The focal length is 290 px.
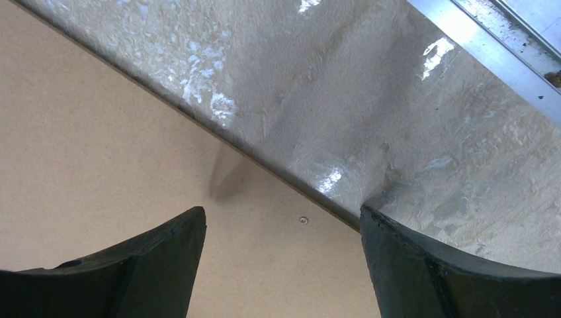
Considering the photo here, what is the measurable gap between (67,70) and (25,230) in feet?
0.488

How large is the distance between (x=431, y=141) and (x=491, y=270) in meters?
0.073

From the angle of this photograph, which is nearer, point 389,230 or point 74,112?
point 389,230

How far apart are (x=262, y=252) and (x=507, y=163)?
0.443ft

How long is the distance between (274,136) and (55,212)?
16.7 cm

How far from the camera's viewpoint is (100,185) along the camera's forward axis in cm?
17.1

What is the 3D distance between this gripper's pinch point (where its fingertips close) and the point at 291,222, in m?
0.015

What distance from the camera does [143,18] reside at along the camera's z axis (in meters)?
0.117

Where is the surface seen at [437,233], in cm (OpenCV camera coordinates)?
(8.0, 3.7, 15.1)

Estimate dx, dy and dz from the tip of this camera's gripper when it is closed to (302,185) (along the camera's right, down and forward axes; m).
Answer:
(0.010, -0.015, 0.000)

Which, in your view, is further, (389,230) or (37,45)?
(37,45)

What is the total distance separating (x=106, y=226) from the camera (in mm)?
191

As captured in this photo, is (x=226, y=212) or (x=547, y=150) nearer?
(x=547, y=150)

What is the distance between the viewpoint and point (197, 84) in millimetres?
129

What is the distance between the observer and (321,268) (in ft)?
0.579

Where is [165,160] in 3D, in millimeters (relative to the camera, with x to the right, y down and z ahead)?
(-64, -1, 153)

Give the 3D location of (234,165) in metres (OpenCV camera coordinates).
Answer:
(-0.026, 0.002, 0.147)

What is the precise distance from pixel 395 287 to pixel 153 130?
129 millimetres

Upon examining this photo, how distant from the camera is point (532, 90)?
0.406ft

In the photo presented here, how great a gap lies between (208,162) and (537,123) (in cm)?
14.6

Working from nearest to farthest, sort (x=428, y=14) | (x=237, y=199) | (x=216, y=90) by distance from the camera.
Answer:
(x=428, y=14)
(x=216, y=90)
(x=237, y=199)

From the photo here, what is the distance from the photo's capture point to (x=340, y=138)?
13.2 centimetres

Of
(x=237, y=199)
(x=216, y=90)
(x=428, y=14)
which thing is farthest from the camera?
(x=237, y=199)

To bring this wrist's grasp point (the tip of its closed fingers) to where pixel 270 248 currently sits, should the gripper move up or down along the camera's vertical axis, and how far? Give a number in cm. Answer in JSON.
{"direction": "down", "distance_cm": 2.6}

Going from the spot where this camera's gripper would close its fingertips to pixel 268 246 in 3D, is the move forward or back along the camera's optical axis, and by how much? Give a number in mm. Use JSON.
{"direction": "forward", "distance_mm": 26}

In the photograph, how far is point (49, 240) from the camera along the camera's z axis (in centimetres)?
21.0

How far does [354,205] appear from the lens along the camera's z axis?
0.149 meters
